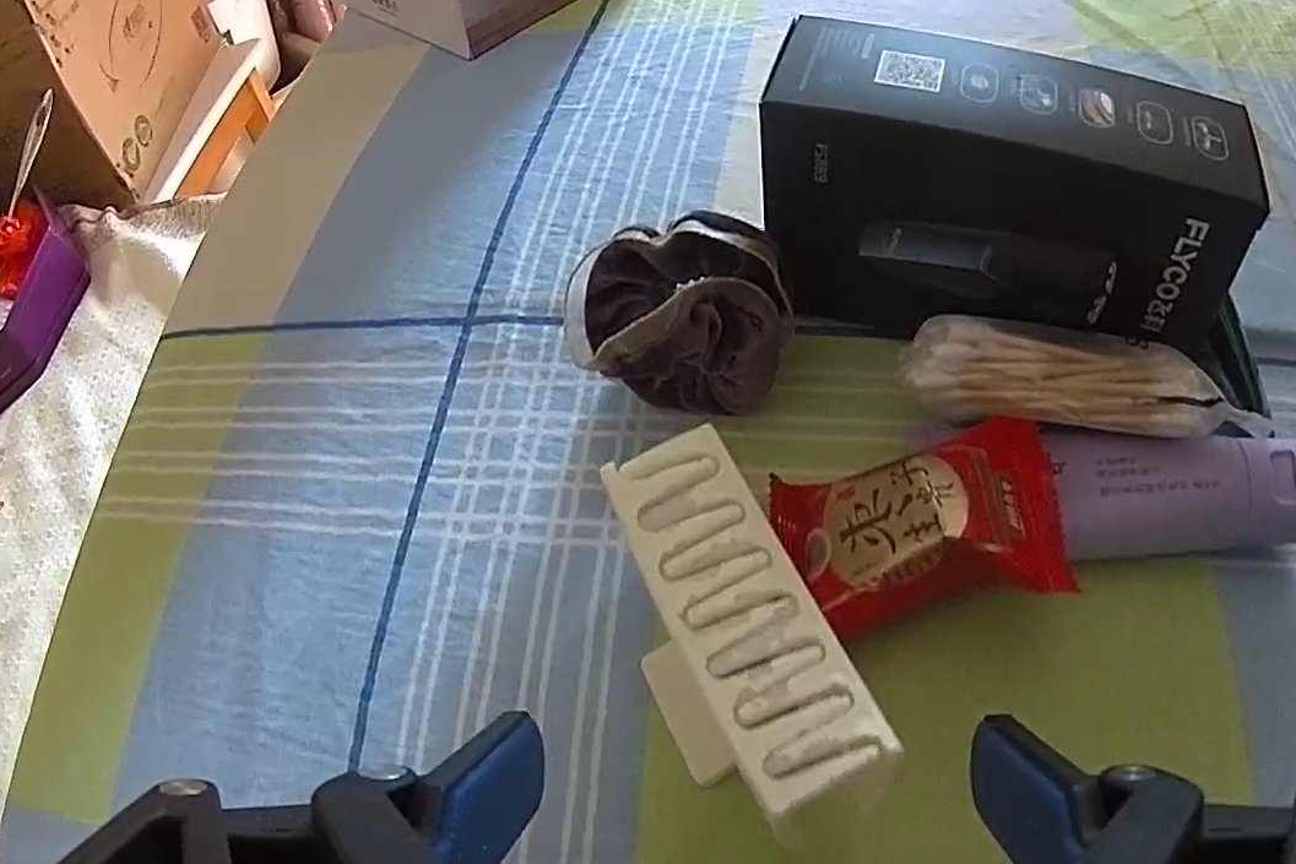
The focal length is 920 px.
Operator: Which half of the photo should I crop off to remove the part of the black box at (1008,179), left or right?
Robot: right
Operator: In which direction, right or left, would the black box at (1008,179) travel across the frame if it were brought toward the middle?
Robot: left
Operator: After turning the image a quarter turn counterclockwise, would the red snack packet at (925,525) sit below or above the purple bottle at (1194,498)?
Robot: below
